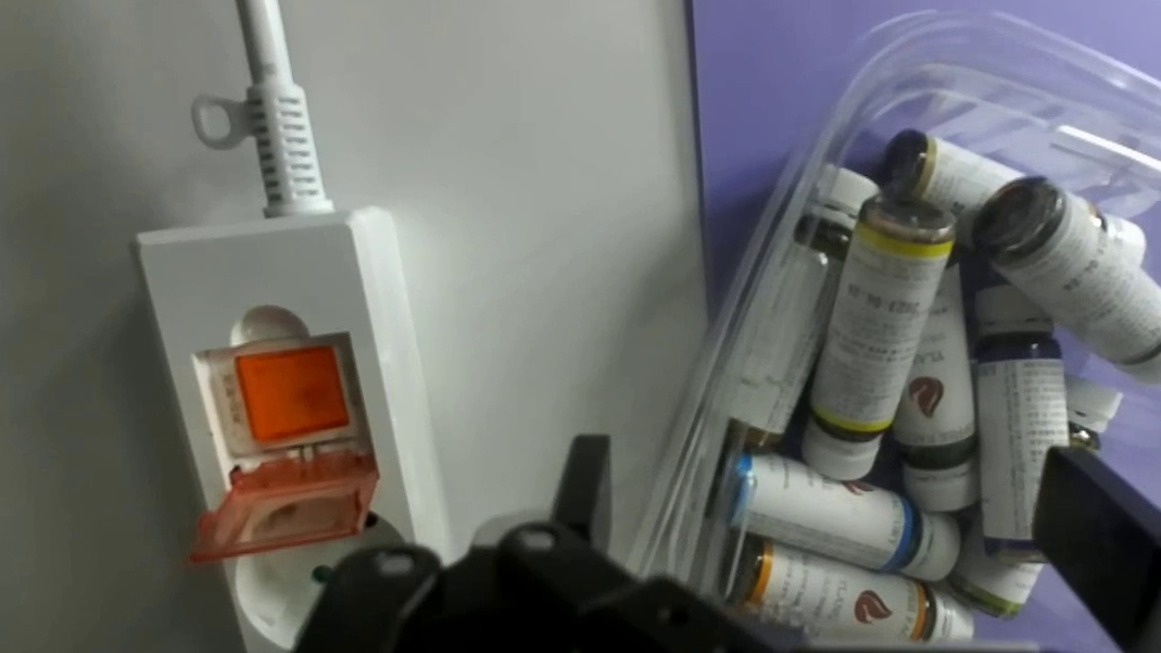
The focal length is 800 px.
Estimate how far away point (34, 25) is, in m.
0.189
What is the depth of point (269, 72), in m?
0.179
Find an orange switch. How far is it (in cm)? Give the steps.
Pixel: (290, 378)
Edge pixels: (245, 402), (340, 381)
Size in pixels = sqrt((340 - 245)**2 + (402 - 381)**2) = 97 px
Real size ~ 2.1 cm
Depth = focal length * real size / size in pixels = 800 * 2.1 / 97 = 17.3 cm
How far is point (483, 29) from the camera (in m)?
0.206
